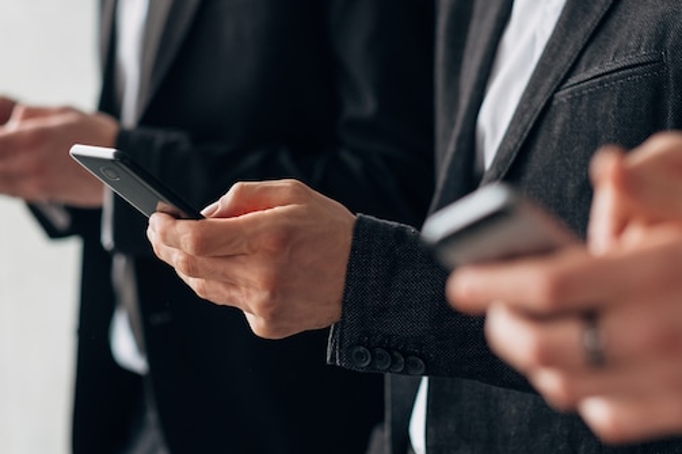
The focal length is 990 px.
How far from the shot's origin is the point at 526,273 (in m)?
0.41

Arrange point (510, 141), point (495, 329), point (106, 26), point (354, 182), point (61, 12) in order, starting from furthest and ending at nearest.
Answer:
point (61, 12), point (106, 26), point (354, 182), point (510, 141), point (495, 329)

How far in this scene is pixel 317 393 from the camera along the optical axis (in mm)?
1251

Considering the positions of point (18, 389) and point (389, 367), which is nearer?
point (389, 367)

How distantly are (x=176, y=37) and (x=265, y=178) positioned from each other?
219 millimetres

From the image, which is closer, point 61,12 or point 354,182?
point 354,182

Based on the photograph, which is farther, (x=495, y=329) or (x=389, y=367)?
(x=389, y=367)

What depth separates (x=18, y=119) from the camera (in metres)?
1.24

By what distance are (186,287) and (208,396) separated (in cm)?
14

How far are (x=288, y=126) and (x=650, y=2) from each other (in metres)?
0.56

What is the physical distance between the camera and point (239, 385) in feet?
4.13

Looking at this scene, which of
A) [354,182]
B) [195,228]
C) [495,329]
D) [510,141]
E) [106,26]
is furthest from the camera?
[106,26]

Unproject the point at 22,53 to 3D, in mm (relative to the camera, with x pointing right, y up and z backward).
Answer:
(-671, 366, -2087)

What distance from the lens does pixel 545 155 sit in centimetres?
85

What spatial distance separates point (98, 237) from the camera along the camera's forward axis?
1.41 metres

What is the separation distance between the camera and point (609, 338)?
0.41m

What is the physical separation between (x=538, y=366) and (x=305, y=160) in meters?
0.83

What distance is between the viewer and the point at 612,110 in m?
0.80

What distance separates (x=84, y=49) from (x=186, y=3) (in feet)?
2.87

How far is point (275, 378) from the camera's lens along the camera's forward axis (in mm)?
1245

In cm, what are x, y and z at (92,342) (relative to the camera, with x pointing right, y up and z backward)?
(-36, -17, -144)

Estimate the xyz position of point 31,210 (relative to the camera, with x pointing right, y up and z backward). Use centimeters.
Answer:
(-45, 2, -143)

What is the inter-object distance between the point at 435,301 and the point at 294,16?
0.57 meters
